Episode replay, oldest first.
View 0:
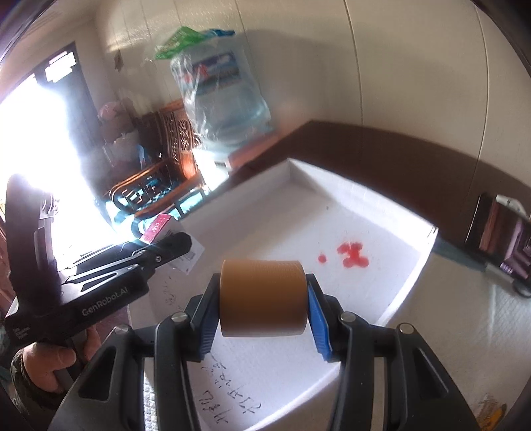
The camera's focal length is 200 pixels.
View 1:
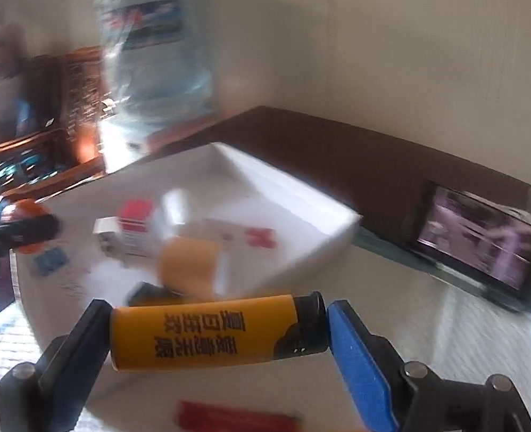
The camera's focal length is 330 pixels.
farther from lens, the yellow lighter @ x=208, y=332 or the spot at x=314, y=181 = The spot at x=314, y=181
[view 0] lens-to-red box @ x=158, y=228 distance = 153 millimeters
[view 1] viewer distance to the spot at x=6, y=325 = 218 millimeters
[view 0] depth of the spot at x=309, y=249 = 233 millimeters
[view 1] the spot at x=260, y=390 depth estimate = 206 millimeters
